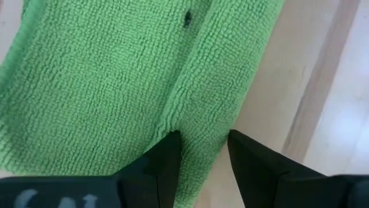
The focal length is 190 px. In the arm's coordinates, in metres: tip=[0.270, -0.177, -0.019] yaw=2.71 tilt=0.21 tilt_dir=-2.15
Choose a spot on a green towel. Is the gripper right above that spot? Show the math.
Green towel: pixel (198, 118)
Spot straight below the gripper: (203, 138)
Offset right in the picture ≈ -0.004 m
Offset up in the picture ≈ 0.015 m
Picture right, in the arm's axes = (cos(yaw), sin(yaw)) = (cos(2.71), sin(2.71)) = (-0.908, 0.418)
Picture up, in the arm's axes = (-sin(yaw), cos(yaw)) = (-0.418, -0.908)
Move = offset right × picture right + offset up × picture up = -0.004 × (-0.908, 0.418) + 0.015 × (-0.418, -0.908) = (-0.003, -0.015) m
New position = tip + move = (0.270, -0.177) + (-0.003, -0.015) = (0.267, -0.192) m
Length of the move = √((-0.003)² + (-0.015)²) = 0.015 m
Lined up (within 0.02 m)? 0.015 < 0.02, so yes
